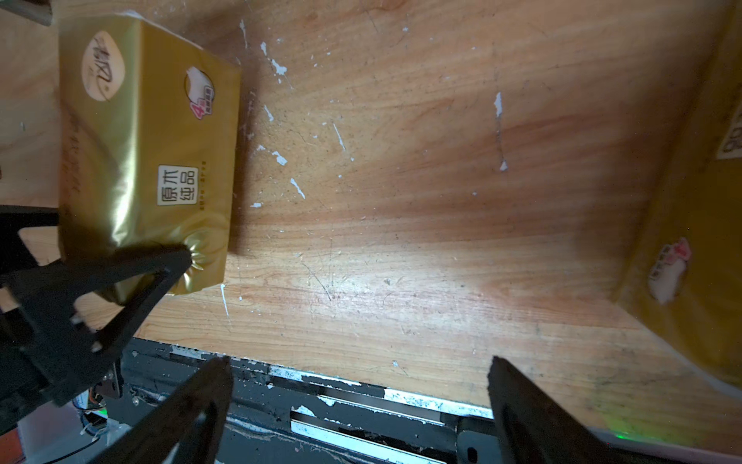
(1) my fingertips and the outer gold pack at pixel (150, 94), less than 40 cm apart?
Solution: Yes.
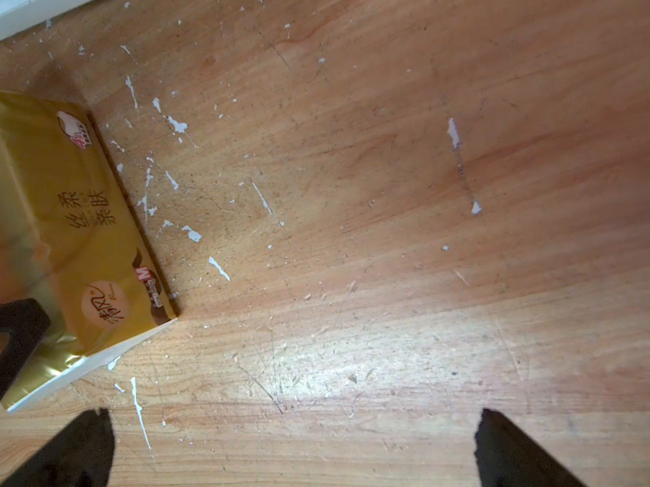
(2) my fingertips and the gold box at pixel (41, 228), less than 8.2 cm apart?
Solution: No.
